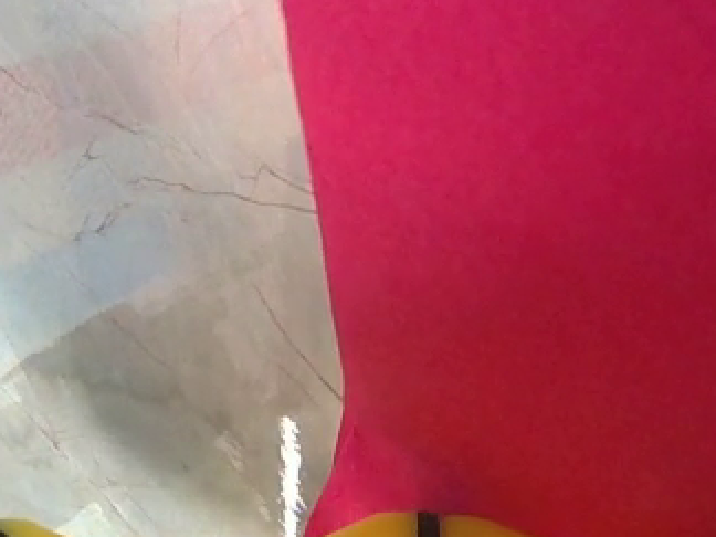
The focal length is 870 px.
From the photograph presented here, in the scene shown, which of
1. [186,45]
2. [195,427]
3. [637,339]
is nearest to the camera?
[637,339]

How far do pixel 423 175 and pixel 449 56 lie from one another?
11 mm

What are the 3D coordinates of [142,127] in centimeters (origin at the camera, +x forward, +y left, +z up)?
(10.6, 2.6, 1.7)

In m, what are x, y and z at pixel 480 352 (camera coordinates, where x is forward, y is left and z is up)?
(0.076, -0.011, -0.007)

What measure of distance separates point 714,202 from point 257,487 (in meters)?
0.087

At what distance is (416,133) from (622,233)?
2.0 cm

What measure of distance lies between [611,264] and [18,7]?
0.090 meters

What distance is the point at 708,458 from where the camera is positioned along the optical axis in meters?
0.063

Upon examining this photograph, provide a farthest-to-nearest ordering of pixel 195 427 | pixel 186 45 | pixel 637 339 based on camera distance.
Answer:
1. pixel 195 427
2. pixel 186 45
3. pixel 637 339

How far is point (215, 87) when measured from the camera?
0.300 ft

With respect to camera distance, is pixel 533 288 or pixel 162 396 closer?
pixel 533 288

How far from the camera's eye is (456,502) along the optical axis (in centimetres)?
8.8

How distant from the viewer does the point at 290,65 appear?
81 millimetres

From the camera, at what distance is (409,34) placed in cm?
6.8

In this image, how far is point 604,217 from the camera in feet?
0.200

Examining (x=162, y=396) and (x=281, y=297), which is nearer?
(x=281, y=297)

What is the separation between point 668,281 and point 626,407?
0.040 feet

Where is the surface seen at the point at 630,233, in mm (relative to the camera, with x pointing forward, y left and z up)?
(60, -19, 2)

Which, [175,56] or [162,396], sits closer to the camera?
[175,56]

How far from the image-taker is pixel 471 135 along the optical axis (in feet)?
0.220

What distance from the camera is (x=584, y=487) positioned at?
7.4 centimetres

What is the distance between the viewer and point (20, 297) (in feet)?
0.538

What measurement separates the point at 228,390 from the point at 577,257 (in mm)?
66
